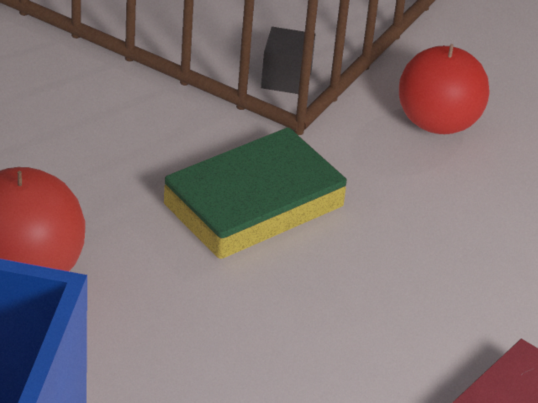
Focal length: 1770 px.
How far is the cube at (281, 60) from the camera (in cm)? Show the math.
Real size ≈ 4.7 cm
Edge pixels: (279, 91), (285, 28)
Size in pixels = √((285 - 279)² + (91 - 28)²) = 63 px
Depth = focal length × real size / size in pixels = 1770 × 4.7 / 63 = 132.0 cm
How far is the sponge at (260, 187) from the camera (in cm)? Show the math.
Real size ≈ 11.0 cm
Edge pixels: (182, 222), (325, 160)
Size in pixels = √((325 - 182)² + (222 - 160)²) = 156 px
Depth = focal length × real size / size in pixels = 1770 × 11.0 / 156 = 124.8 cm
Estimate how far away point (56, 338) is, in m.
0.867
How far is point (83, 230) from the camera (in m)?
1.117
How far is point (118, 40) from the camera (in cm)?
132.8
